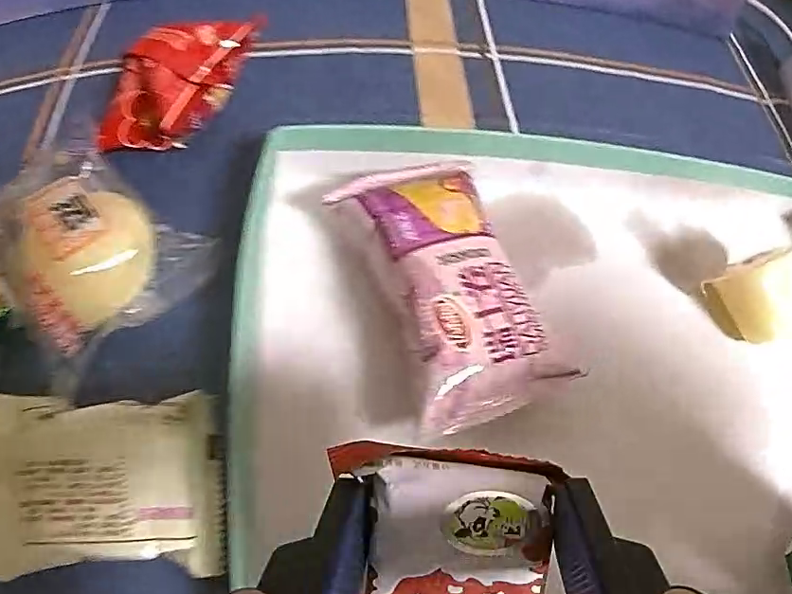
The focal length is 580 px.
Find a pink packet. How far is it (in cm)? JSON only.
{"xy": [459, 301], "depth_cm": 19.0}
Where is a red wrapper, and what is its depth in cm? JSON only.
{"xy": [170, 83], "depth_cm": 19.4}
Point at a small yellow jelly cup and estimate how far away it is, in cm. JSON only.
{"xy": [747, 291], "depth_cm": 23.1}
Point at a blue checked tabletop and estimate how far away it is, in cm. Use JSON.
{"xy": [611, 73], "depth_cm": 30.9}
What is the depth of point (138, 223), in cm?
18.2
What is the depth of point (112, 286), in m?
0.17
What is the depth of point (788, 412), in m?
0.24
